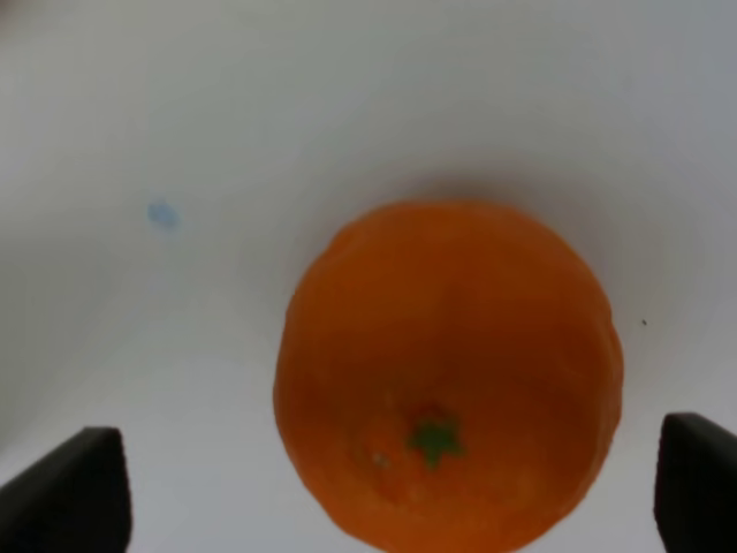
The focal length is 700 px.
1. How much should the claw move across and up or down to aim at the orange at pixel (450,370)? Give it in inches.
That's 0.5 in to the right and 0.3 in up.
